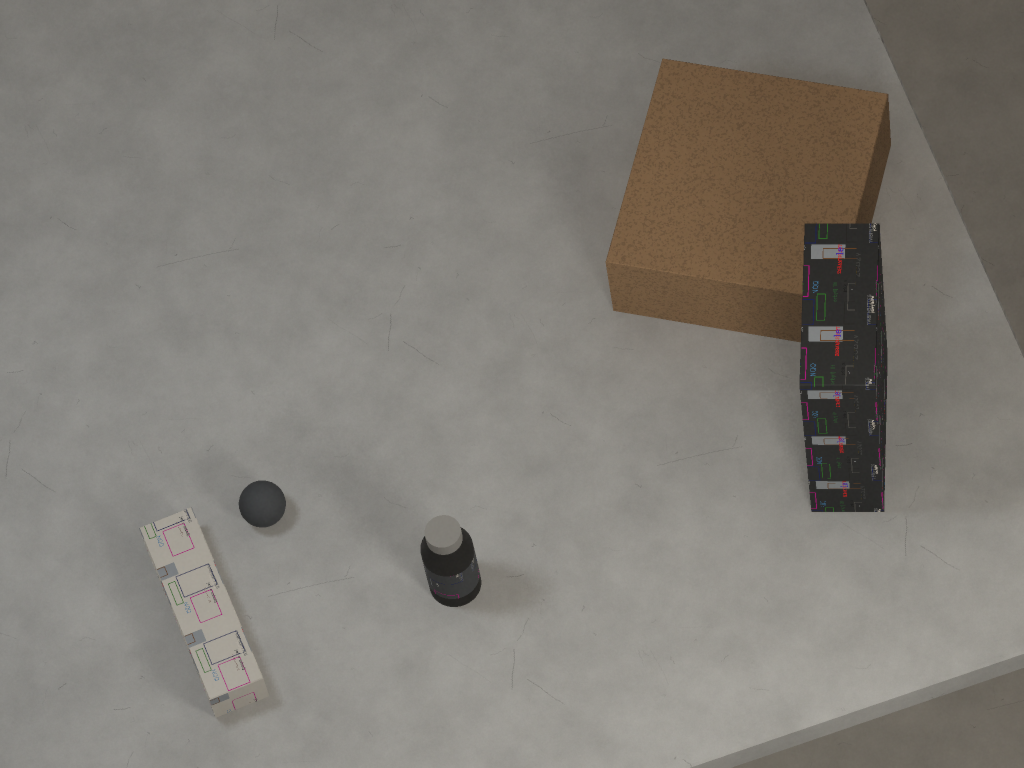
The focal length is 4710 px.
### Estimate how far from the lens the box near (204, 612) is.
3.90 meters

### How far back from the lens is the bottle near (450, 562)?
3.86 meters

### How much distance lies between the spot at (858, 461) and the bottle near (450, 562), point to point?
0.34 meters

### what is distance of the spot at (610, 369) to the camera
4.02 meters

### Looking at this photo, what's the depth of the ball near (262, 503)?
3.95 meters

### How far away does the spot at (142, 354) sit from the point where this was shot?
4.07 meters

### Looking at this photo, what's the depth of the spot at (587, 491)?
3.96 meters

